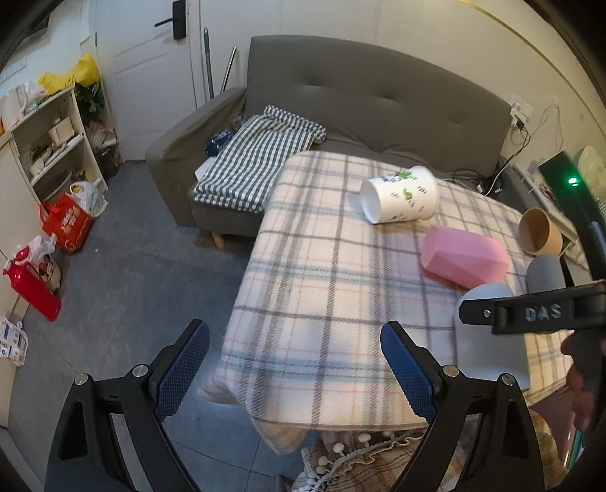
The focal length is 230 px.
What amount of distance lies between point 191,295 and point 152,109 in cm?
119.5

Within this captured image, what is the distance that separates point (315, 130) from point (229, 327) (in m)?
0.842

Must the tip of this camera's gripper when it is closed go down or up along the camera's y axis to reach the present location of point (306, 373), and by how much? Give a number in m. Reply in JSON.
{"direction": "down", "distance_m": 0.055}

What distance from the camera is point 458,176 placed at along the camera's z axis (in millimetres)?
785

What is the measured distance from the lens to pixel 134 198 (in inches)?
42.84

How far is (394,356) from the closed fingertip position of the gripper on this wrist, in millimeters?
60

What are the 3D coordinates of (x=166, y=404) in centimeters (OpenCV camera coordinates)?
(-4.5, 5.1, 6.1)

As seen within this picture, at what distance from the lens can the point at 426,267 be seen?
219 millimetres

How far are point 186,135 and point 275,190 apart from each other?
528 millimetres

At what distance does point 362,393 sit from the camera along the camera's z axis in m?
0.157

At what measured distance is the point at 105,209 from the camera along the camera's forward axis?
1.037 m

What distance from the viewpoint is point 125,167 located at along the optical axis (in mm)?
1317

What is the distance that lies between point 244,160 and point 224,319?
0.507 metres

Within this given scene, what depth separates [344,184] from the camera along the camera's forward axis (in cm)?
31.9

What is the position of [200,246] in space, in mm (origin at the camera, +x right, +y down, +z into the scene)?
(-381, -51, 886)

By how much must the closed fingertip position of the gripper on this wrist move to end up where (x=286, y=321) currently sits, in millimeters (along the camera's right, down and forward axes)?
(-7, 18, 63)

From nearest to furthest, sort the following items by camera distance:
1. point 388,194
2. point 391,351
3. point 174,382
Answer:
1. point 174,382
2. point 391,351
3. point 388,194

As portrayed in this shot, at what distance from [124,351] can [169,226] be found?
59.1 centimetres

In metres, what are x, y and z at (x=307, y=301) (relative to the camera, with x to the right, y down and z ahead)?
(0.011, 0.038, 0.206)

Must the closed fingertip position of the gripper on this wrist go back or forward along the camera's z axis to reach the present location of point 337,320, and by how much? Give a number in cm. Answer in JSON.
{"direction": "forward", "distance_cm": 6.5}

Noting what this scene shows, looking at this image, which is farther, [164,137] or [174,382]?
[164,137]

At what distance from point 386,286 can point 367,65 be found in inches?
34.53

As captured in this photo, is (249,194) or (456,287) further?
(249,194)

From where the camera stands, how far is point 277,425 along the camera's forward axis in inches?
5.71

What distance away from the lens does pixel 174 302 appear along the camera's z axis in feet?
2.420

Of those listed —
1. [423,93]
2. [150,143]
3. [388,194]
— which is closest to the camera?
[388,194]

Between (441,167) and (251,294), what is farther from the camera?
(441,167)
